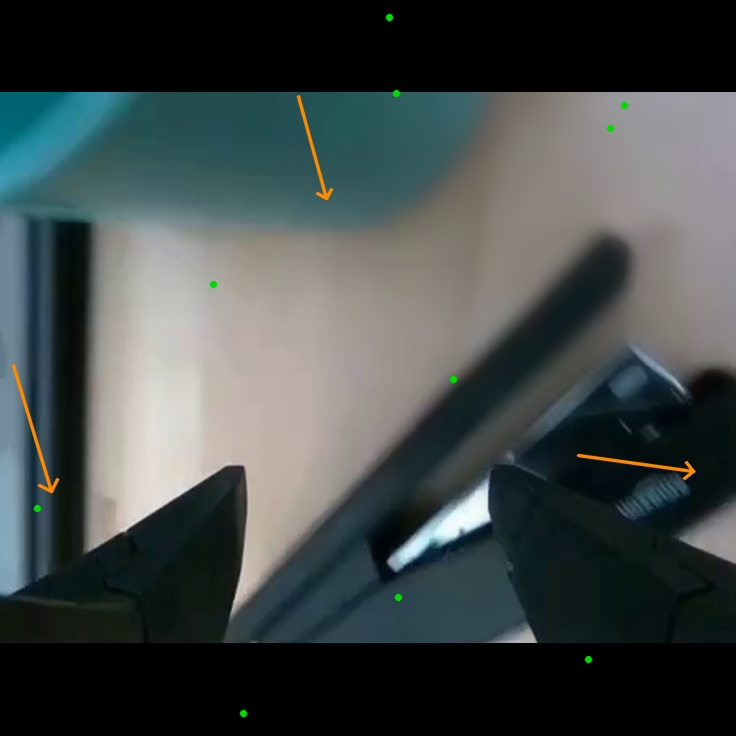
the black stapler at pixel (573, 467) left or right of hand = Right
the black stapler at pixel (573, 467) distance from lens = 12 centimeters
